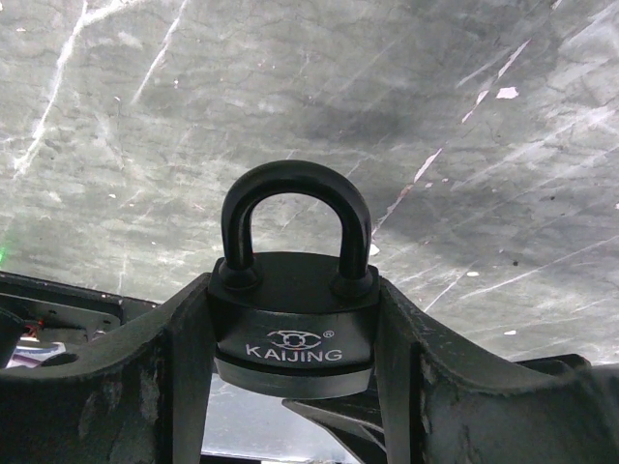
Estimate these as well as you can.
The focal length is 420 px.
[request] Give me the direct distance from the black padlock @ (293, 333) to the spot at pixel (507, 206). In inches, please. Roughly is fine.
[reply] about 7 inches
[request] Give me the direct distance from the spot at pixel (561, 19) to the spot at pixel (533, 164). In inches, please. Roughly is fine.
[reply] about 3 inches
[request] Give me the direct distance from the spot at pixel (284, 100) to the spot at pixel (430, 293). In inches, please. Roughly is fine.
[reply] about 7 inches
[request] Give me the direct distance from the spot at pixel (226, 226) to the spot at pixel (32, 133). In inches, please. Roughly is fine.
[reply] about 6 inches
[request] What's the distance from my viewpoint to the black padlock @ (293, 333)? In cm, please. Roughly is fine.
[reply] about 12 centimeters
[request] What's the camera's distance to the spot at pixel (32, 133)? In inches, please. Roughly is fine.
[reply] about 8 inches
